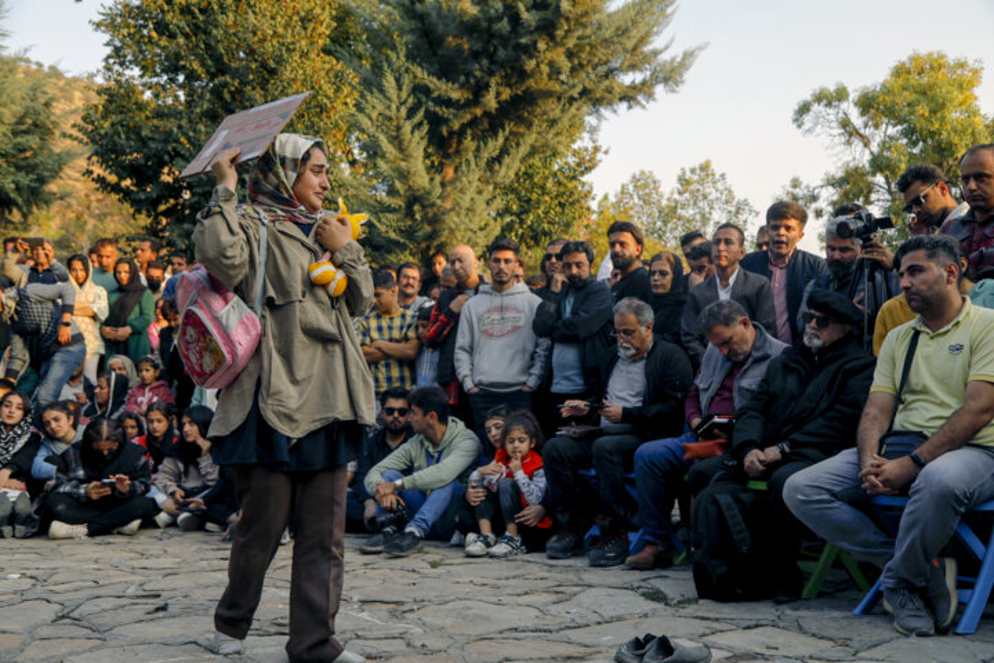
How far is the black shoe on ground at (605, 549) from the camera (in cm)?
622.7
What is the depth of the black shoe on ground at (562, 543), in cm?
654.3
